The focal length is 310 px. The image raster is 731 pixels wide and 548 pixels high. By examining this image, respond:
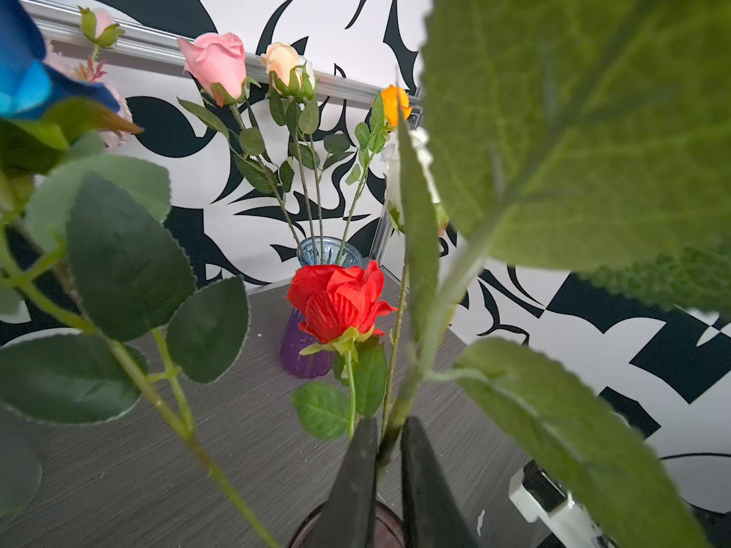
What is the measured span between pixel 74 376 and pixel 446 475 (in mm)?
510

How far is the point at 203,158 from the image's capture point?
1.729 ft

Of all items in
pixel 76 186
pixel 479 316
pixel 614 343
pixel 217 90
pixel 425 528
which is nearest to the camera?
pixel 425 528

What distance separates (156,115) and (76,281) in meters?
0.47

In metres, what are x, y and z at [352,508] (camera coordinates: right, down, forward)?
(-0.002, 0.043, 0.063)

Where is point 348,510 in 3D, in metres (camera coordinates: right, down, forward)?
(-0.003, 0.043, 0.062)

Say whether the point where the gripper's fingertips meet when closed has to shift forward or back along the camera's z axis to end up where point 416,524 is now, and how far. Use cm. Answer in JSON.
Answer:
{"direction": "back", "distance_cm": 3.6}

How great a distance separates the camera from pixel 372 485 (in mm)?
69

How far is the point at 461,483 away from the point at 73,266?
1.785 feet

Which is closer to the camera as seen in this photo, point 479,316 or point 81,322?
point 81,322

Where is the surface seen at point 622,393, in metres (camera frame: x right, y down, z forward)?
(0.504, 0.220, 0.574)

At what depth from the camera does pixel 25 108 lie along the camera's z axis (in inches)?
3.65

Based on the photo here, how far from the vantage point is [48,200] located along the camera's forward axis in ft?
0.32

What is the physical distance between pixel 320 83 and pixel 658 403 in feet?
2.71

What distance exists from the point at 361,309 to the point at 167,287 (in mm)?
122

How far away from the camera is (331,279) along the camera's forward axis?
0.719 ft

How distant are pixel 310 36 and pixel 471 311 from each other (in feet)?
2.14

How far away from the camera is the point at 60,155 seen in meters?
0.10

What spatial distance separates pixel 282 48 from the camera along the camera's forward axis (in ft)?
1.29

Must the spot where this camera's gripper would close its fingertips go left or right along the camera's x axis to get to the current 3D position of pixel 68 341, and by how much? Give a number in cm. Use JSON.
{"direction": "left", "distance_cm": 10.4}

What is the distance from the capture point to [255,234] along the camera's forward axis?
665 millimetres

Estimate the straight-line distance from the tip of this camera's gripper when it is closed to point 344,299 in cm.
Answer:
12.2

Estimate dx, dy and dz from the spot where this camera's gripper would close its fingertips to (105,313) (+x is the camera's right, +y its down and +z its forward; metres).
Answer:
(-0.091, -0.035, 0.012)

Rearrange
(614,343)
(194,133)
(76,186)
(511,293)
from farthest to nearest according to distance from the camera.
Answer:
(511,293), (614,343), (194,133), (76,186)

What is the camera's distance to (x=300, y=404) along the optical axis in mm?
234

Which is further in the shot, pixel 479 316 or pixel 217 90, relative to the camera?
pixel 479 316

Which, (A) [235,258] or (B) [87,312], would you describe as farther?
(A) [235,258]
